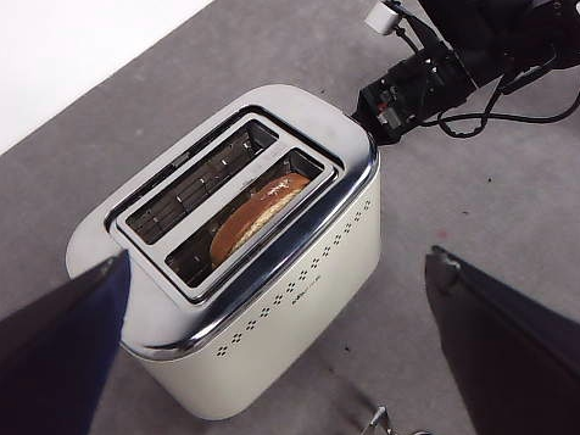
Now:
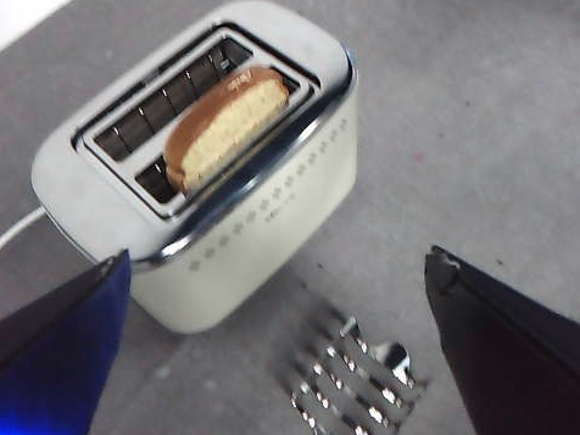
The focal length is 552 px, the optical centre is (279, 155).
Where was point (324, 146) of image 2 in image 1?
[349, 226]
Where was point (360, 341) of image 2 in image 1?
[390, 431]
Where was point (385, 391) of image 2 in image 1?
out of view
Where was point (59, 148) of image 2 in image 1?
[92, 230]
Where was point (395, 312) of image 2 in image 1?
[425, 398]
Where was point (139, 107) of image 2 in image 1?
[170, 188]
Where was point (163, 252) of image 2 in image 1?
[191, 337]
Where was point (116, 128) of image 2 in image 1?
[148, 210]
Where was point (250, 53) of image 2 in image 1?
[276, 135]
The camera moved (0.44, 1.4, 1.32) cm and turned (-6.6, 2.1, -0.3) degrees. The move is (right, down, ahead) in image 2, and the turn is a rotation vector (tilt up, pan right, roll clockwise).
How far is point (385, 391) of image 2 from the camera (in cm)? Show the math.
Same point in image 1: out of view, so can't triangulate
Depth by eye ≈ 47.0 cm
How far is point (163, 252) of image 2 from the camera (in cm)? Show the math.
Same point in image 1: (191, 337)
Lens distortion: small
Corrected for the turn = (191, 337) rotated by (6.6, -2.1, 0.3) degrees = (172, 269)
Shift in y = 269 - 252 = 17 px
Pixels from centre = 269 - 155 = 114 px
Depth = (focal length · move down - pixels from centre · move ahead) / shift = (552 · 1.4 - 114 · 1.32) / 17 = (772.8 - 150.48) / 17 = 622.32 / 17 = 36.6 cm
